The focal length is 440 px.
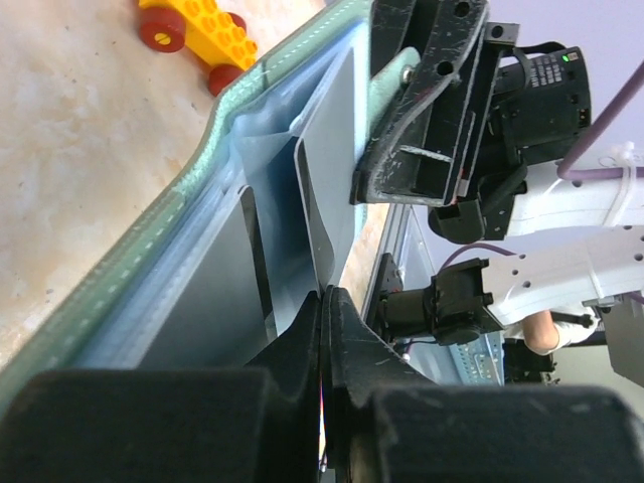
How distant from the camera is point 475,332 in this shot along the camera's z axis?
49.2cm

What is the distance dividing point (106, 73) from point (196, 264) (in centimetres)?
21.2

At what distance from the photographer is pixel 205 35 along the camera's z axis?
28.9 centimetres

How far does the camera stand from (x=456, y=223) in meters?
0.34

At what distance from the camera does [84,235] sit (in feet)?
0.72

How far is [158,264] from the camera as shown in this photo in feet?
0.27

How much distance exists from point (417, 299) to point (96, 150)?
412 mm

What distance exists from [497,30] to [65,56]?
0.728 ft

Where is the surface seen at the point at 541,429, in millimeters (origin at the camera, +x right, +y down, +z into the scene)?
(16, 14, 31)

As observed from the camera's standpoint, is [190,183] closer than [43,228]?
Yes

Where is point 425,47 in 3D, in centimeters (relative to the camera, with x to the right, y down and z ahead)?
(5.0, -9.3, 20.8)

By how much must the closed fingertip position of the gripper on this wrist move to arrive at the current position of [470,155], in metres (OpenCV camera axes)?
(0.077, -0.065, 0.081)

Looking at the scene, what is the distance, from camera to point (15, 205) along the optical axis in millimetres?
191

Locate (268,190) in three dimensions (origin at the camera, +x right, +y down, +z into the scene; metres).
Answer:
(-0.014, -0.013, 0.113)

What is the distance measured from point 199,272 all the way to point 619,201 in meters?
0.35

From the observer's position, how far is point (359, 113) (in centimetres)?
14.8

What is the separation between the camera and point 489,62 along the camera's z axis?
22.5cm

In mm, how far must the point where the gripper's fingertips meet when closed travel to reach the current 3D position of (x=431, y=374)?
663

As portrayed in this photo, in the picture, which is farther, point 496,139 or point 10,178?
point 496,139

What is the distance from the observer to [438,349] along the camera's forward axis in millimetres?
818

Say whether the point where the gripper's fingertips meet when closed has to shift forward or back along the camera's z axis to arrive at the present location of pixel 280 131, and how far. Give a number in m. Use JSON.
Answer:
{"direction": "back", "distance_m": 0.036}

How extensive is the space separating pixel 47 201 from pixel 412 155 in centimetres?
17.2

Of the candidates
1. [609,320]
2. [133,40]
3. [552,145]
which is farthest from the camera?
[609,320]

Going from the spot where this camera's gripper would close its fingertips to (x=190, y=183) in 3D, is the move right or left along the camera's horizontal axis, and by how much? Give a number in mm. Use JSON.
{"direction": "left", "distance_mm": 30}

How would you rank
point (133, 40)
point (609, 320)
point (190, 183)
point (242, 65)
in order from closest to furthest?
1. point (190, 183)
2. point (133, 40)
3. point (242, 65)
4. point (609, 320)

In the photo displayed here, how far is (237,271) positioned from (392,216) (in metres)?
0.62

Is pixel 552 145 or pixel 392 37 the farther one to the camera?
pixel 552 145
